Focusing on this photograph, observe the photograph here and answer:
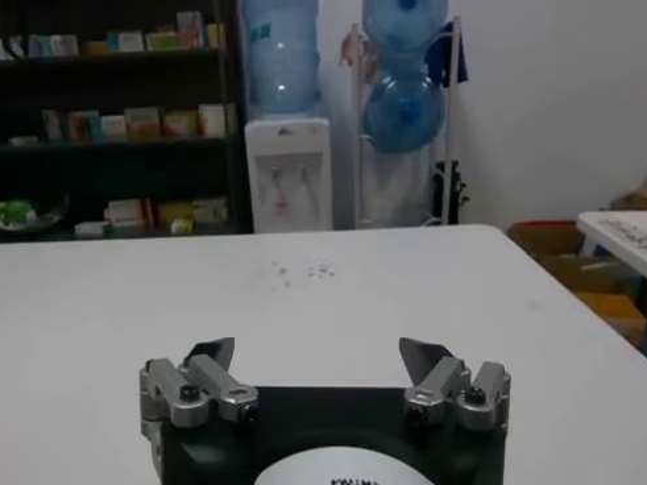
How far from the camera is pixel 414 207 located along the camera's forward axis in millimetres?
1990

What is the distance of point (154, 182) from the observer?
1890 mm

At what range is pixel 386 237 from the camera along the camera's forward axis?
68.5 centimetres

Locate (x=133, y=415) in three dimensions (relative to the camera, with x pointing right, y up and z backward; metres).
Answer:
(-0.154, -0.140, -0.338)

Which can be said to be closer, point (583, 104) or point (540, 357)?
point (540, 357)

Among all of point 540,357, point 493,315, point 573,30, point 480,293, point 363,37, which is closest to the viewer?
point 540,357

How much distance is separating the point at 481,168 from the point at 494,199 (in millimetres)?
163

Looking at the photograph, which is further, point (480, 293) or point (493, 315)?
point (480, 293)

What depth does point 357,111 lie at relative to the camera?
1.522 meters

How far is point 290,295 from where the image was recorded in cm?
51.9

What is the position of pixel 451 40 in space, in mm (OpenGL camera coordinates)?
(417, 664, -1440)

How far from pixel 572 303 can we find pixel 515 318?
0.073 metres

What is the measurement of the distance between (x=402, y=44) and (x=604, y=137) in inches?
42.40

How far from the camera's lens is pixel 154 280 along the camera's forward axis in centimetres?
57.2

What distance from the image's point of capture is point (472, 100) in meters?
1.834

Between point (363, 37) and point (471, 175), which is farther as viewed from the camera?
point (471, 175)

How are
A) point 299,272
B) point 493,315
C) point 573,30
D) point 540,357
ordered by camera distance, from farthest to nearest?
1. point 573,30
2. point 299,272
3. point 493,315
4. point 540,357

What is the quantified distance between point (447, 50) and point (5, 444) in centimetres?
154.4

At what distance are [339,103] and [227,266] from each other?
1.374 meters

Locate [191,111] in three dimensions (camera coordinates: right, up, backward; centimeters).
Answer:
(-55.2, 54.6, -176.7)

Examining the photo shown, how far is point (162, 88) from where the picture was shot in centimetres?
179.0

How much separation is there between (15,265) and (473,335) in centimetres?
66.5

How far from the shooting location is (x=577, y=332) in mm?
427
